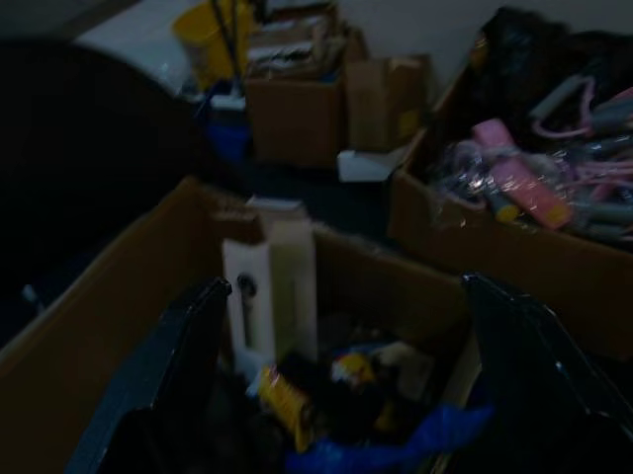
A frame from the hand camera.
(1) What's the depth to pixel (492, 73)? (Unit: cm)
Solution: 79.8 cm
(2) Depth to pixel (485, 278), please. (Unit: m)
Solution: 0.109 m
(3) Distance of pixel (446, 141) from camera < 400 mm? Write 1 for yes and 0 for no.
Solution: 0
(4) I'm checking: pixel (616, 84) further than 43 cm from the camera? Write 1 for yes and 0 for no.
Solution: 1
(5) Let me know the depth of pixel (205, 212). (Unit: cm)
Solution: 46.2 cm
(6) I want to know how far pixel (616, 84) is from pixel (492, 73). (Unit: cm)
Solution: 20.9 cm
